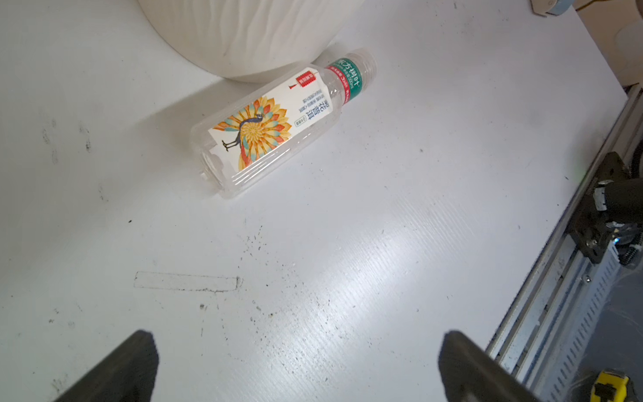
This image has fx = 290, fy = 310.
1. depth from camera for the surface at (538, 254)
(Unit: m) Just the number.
0.443
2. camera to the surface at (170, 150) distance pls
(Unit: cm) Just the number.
25.5
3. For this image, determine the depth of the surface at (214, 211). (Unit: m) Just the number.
0.266
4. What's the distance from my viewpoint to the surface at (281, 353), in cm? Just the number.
27.9
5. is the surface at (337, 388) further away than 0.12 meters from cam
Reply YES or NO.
YES
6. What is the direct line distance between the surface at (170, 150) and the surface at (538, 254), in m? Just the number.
0.495
